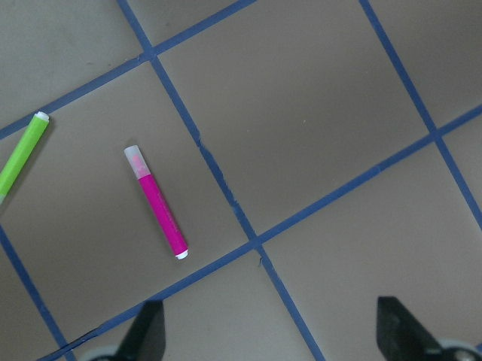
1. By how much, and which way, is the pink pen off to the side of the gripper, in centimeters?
left by 10.3 centimetres
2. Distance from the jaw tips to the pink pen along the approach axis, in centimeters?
21.9 centimetres
